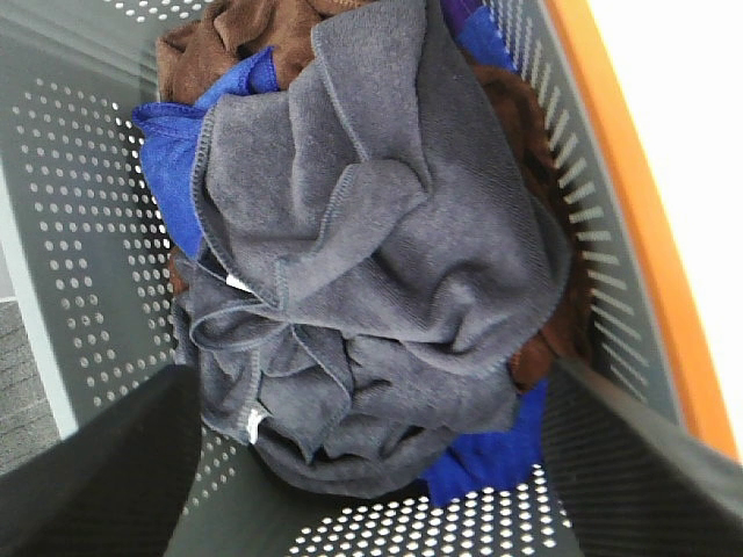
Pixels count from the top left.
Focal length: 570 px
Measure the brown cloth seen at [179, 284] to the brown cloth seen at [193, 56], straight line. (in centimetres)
About 14 centimetres

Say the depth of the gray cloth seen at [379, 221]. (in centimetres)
About 27 centimetres

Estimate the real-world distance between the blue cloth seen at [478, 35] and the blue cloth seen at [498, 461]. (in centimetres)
About 24 centimetres

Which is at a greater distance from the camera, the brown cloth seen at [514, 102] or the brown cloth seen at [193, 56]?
The brown cloth seen at [193, 56]

